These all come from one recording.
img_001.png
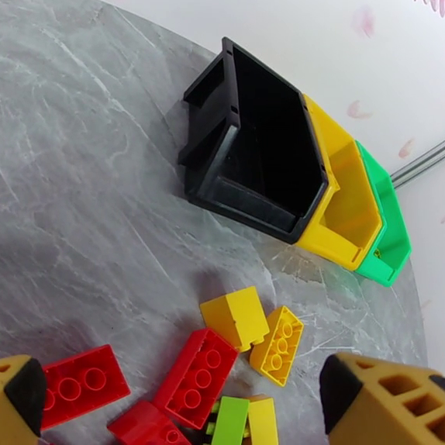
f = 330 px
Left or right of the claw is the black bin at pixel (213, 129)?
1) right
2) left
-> 1
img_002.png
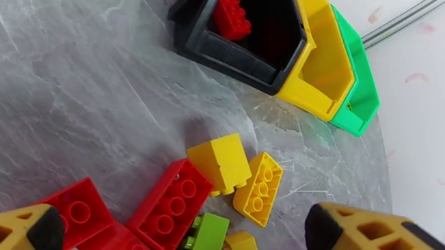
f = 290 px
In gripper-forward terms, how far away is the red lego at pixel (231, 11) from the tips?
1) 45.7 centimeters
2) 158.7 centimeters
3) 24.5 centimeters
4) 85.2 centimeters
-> 3
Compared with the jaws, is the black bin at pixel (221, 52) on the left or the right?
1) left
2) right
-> 2
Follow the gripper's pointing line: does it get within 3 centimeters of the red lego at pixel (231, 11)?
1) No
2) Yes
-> 1
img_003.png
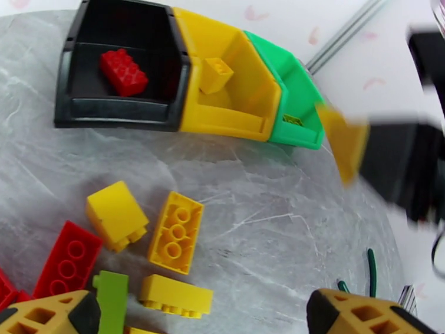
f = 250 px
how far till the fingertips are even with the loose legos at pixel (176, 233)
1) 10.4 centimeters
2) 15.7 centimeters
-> 1
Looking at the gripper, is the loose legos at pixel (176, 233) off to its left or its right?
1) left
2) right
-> 1
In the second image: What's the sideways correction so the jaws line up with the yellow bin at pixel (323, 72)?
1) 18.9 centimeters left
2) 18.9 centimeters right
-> 2
